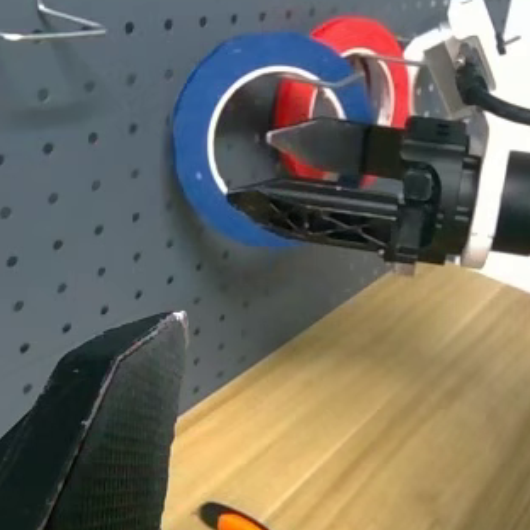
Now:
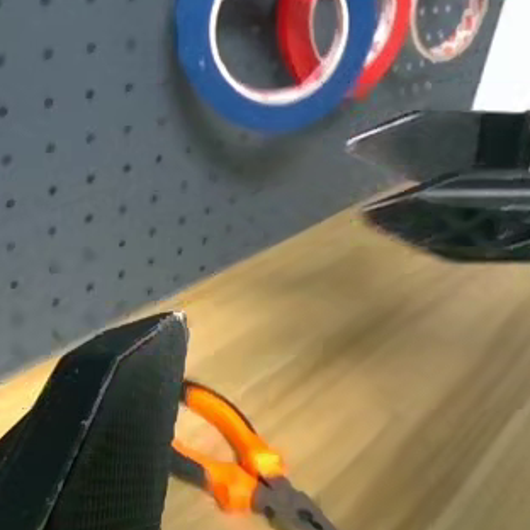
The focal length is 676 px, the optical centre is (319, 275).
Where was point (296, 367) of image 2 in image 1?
[324, 475]
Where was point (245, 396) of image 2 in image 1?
[276, 516]
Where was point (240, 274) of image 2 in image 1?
[259, 376]
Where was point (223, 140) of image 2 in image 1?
[231, 247]
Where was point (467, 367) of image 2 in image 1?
[501, 455]
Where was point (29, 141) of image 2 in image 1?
[40, 285]
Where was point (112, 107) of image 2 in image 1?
[120, 237]
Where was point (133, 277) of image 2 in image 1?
hidden
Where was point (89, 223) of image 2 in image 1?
hidden
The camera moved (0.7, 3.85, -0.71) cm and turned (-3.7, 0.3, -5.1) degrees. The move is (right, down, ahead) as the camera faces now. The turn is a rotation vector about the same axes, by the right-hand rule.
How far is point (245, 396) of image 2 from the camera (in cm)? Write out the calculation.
Same point in image 1: (276, 516)
Lens distortion: small
Without the rotation = (276, 516) rotated by (3.7, -0.3, 5.1) degrees = (254, 463)
Disparity in y = 463 - 396 = 67 px
Pixels from centre = 463 - 275 = 188 px
Depth = (focal length * move down - pixels from centre * move ahead) / disparity = (676 * 3.85 - 188 * (-0.71)) / 67 = (2602.6 - (-133.48)) / 67 = 2736.08 / 67 = 40.8 cm
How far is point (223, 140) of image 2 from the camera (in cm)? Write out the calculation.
Same point in image 1: (231, 247)
Lens distortion: small
Without the rotation = (231, 247) rotated by (3.7, -0.3, 5.1) degrees = (232, 195)
Disparity in y = 195 - 140 = 55 px
Pixels from centre = 195 - 275 = -80 px
Depth = (focal length * move down - pixels from centre * move ahead) / disparity = (676 * 3.85 - (-80) * (-0.71)) / 55 = (2602.6 - 56.8) / 55 = 2545.8 / 55 = 46.3 cm
